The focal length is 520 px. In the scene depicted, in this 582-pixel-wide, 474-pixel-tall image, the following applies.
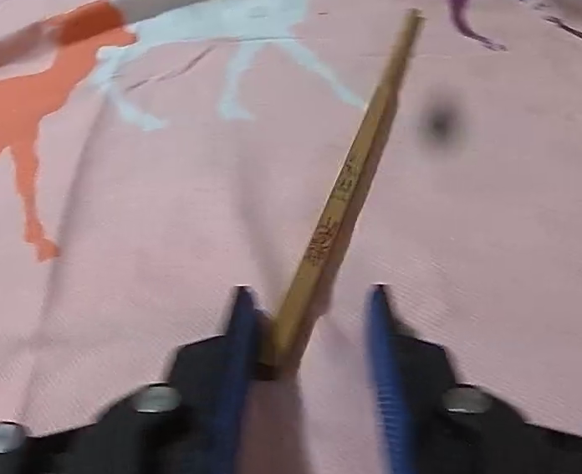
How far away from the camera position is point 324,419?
0.364ft

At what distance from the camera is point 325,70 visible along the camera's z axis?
0.21 metres

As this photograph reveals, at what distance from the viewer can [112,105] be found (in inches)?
8.12

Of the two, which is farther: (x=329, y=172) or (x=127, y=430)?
(x=329, y=172)

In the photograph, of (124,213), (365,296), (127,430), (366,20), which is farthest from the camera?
(366,20)

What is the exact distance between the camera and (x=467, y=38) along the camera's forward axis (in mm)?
231

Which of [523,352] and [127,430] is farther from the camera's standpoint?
[523,352]

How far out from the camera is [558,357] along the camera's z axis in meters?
0.12

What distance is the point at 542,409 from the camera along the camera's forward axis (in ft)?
0.35

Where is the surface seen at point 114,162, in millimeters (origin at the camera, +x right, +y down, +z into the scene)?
(-65, -26, 179)

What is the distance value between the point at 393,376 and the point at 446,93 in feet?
0.47

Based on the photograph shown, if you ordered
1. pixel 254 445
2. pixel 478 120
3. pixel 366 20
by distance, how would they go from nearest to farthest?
pixel 254 445, pixel 478 120, pixel 366 20

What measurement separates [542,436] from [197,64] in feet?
0.68

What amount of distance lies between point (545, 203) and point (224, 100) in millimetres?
129

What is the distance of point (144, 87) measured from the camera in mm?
214

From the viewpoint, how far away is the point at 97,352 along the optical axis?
126mm

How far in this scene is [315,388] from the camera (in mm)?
116

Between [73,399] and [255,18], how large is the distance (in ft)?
0.70

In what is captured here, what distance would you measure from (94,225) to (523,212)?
0.14m

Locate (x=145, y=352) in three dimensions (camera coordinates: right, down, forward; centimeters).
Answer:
(-3.7, 3.0, 12.5)

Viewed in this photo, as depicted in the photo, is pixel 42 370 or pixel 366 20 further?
pixel 366 20

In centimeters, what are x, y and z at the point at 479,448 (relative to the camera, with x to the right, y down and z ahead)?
(2.9, 3.4, 7.2)

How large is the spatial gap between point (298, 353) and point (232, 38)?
17.5 cm
